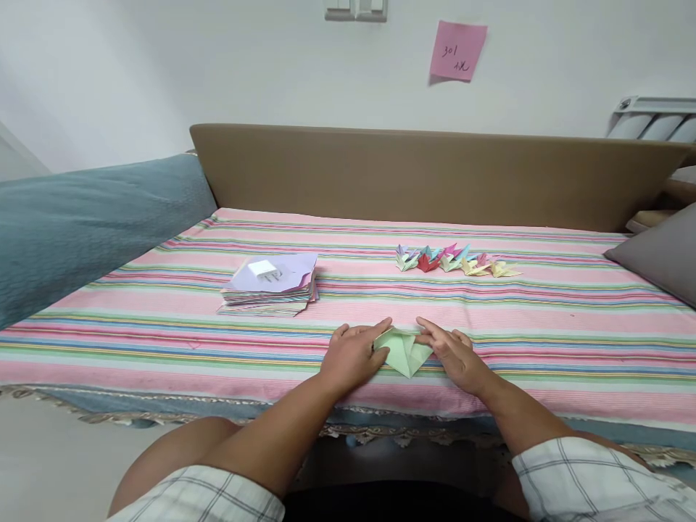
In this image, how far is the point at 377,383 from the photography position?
327 mm

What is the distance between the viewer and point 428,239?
0.607 m

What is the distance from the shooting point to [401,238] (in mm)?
596

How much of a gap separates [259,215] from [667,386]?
3.484 feet

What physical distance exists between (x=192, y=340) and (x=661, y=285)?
0.990 metres

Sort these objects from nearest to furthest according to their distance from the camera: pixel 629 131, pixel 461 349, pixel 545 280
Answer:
pixel 461 349, pixel 545 280, pixel 629 131

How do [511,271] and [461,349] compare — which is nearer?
[461,349]

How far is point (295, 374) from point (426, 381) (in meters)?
0.190

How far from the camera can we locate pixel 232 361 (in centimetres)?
37.4

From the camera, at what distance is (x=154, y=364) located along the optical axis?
1.291 feet

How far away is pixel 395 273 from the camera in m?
0.539

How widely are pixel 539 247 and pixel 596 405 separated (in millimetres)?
556

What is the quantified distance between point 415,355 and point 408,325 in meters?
0.068

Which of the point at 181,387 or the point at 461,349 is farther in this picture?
the point at 181,387

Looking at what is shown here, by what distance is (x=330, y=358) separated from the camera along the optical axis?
327 mm

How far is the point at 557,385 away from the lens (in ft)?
0.937

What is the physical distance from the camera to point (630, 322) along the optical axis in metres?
0.360

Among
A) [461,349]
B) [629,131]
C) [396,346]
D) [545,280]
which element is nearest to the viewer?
[461,349]

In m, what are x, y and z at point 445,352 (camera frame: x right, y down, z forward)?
(0.121, 0.149, 0.269)

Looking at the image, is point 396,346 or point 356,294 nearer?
point 396,346

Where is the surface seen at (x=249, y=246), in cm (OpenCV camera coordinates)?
(-25.4, -5.0, 66.5)

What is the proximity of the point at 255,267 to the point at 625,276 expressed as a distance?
0.852m

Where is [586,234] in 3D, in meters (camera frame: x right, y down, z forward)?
(0.821, -0.121, 0.687)
